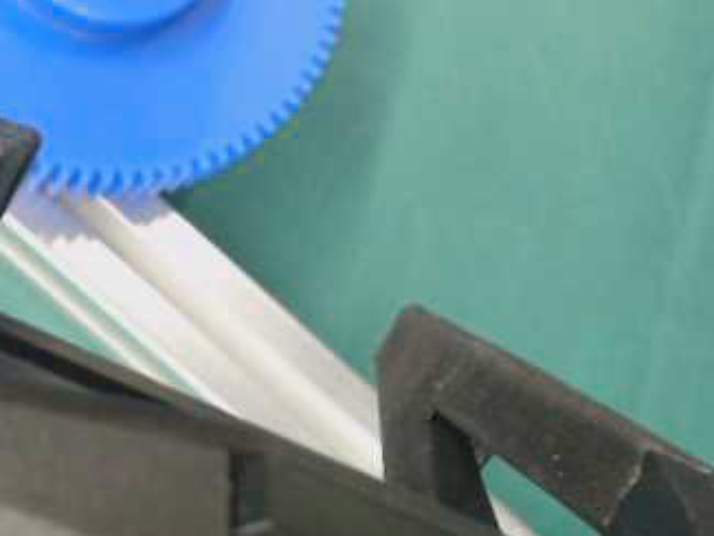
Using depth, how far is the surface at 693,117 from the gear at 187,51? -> ~14.5 centimetres
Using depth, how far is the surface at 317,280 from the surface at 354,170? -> ~3.0 centimetres
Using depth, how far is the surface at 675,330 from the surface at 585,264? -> ~2.9 centimetres
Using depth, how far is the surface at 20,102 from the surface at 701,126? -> ~18.5 centimetres
